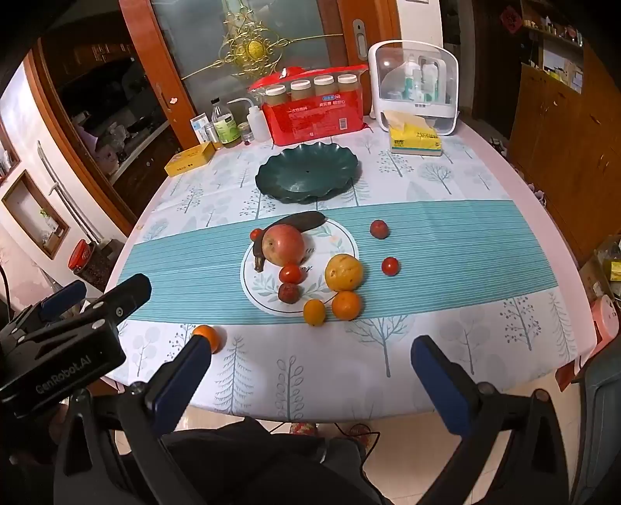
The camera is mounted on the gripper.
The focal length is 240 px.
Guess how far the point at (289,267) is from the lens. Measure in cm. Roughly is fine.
36 cm
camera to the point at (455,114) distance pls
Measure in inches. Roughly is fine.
20 in
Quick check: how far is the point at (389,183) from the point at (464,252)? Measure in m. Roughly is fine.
0.22 m
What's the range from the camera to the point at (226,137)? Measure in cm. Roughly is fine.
72 cm
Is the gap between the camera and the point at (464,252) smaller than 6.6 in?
No
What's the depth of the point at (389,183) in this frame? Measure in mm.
477 mm
